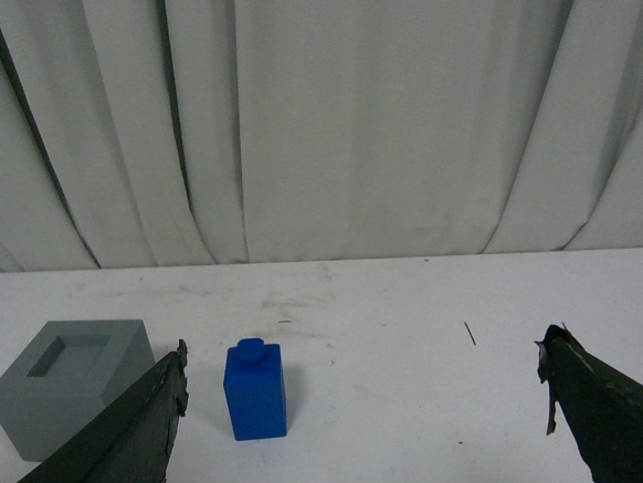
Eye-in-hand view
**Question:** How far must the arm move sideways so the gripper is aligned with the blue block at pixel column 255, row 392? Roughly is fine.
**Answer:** left: 5 cm

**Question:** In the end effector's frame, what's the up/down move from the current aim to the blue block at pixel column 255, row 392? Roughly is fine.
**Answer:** down: 20 cm

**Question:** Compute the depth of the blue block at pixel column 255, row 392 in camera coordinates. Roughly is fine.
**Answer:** ~35 cm

